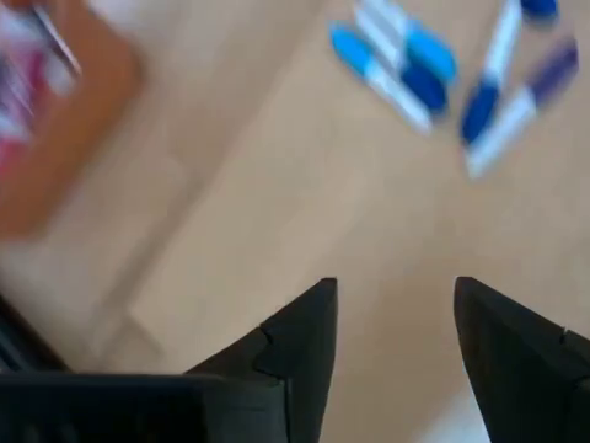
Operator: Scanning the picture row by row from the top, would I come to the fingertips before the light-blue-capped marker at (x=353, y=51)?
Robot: No.
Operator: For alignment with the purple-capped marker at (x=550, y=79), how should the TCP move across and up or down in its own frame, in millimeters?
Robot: To line the gripper up with the purple-capped marker at (x=550, y=79) in its own frame, it should move 102 mm right and 57 mm up.
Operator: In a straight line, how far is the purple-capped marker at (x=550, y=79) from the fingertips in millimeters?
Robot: Close to 181 mm.
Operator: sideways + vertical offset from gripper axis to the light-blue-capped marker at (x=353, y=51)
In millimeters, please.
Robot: It's 7 mm left and 72 mm up in the gripper's frame.
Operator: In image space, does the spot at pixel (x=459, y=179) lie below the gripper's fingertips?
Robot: No.
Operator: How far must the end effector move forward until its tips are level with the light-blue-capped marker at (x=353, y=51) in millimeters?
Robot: I'd say 164 mm.
